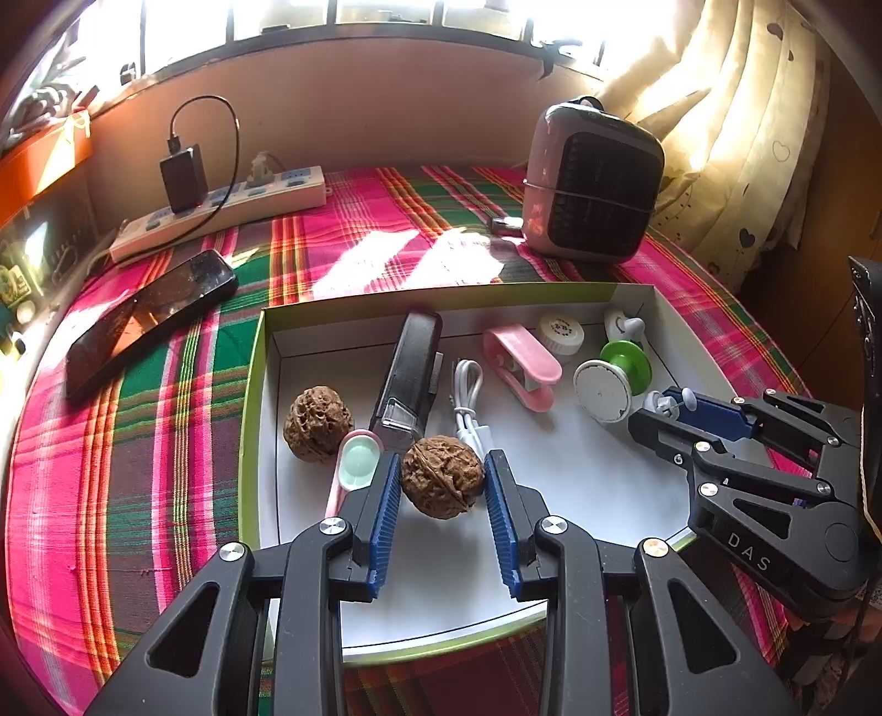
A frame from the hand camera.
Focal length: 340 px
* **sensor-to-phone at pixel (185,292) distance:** 181 mm.
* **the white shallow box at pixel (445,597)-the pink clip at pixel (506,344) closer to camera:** The white shallow box.
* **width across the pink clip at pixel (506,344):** 25 mm.
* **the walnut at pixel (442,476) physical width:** 28 mm.
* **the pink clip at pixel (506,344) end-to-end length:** 45 mm.
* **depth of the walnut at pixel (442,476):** 103 mm.
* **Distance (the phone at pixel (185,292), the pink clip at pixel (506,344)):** 213 mm.
